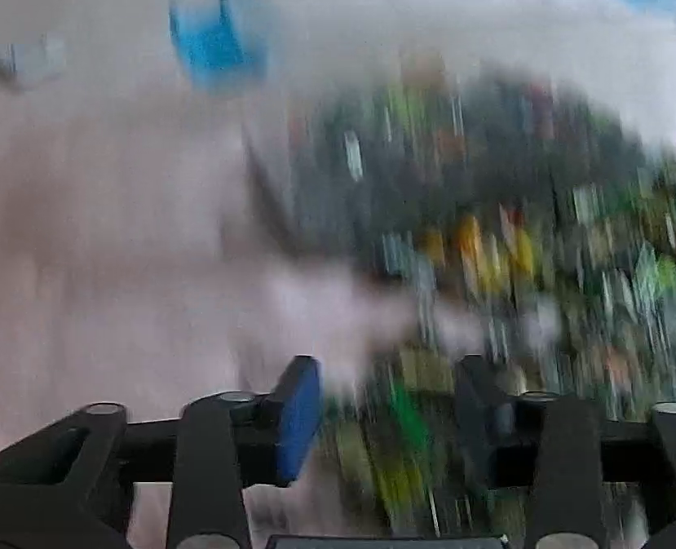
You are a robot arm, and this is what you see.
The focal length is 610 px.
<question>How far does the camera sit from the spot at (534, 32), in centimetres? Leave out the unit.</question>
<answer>23.9</answer>
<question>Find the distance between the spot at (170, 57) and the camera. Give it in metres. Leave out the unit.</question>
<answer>0.504</answer>
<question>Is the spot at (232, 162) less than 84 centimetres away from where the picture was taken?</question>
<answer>Yes</answer>
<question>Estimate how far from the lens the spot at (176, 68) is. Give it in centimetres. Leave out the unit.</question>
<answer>48.7</answer>
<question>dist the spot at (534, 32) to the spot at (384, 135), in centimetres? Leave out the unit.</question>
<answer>8.1</answer>
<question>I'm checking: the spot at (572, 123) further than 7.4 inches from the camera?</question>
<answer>Yes</answer>
